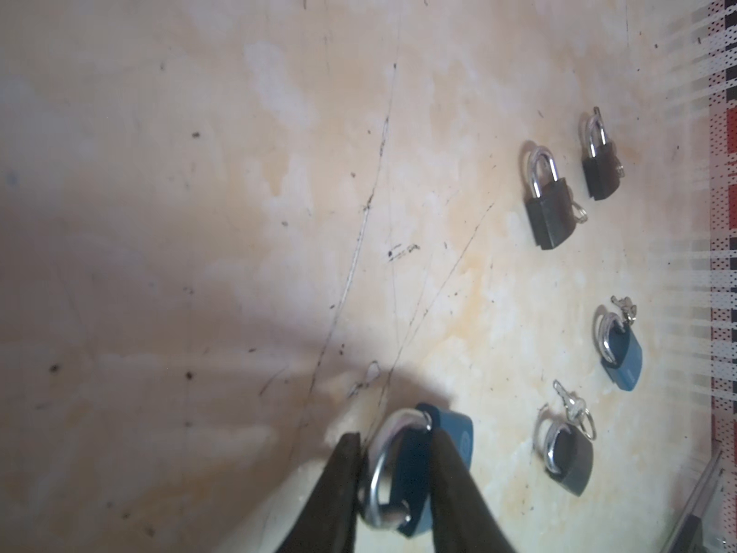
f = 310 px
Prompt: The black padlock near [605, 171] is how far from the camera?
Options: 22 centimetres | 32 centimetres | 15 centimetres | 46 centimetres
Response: 22 centimetres

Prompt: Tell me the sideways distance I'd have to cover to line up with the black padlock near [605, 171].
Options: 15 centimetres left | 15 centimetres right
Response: 15 centimetres right

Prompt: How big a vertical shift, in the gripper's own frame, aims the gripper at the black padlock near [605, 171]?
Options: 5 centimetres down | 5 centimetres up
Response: 5 centimetres up

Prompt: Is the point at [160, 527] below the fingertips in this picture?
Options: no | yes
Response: yes

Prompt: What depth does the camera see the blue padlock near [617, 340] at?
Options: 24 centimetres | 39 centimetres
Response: 24 centimetres

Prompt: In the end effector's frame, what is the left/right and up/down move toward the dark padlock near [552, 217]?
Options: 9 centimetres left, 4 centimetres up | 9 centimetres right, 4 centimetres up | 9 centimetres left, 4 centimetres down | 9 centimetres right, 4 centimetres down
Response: 9 centimetres right, 4 centimetres up

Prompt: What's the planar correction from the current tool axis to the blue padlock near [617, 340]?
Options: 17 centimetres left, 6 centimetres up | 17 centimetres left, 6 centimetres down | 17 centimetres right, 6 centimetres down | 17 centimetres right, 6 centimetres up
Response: 17 centimetres right, 6 centimetres down

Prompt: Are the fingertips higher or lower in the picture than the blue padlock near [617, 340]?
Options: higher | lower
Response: lower

